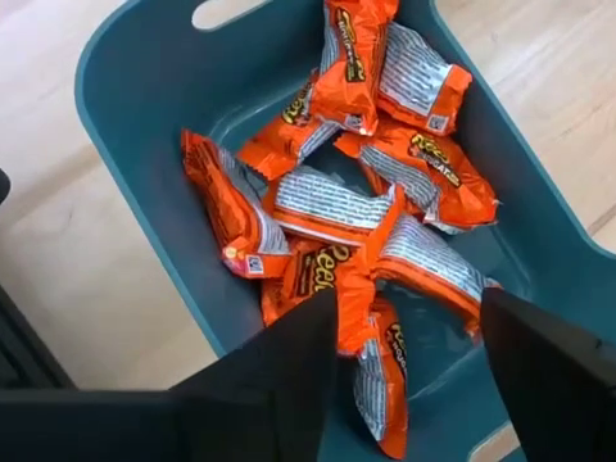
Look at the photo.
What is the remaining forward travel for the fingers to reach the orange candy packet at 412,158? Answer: 0.091 metres
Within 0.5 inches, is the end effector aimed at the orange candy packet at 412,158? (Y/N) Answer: N
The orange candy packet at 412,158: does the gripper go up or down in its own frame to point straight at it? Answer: up
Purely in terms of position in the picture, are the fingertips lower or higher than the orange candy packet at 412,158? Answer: lower
